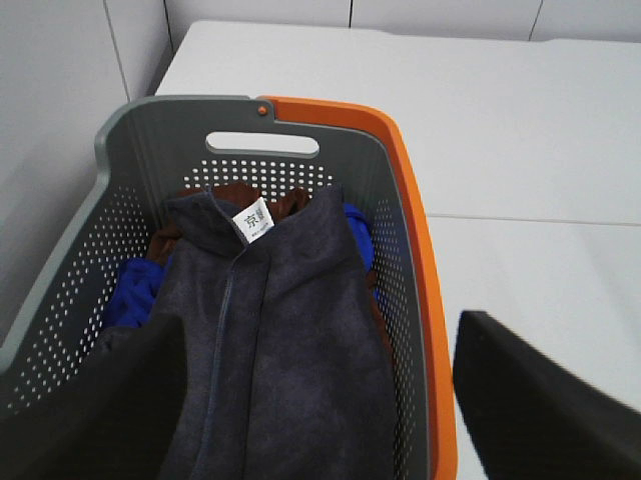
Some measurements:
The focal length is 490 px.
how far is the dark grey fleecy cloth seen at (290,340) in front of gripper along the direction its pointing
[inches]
Approximately 10.1 in.
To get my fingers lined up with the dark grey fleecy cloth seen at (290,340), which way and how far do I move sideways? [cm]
About 2.0 cm to the left, I think.
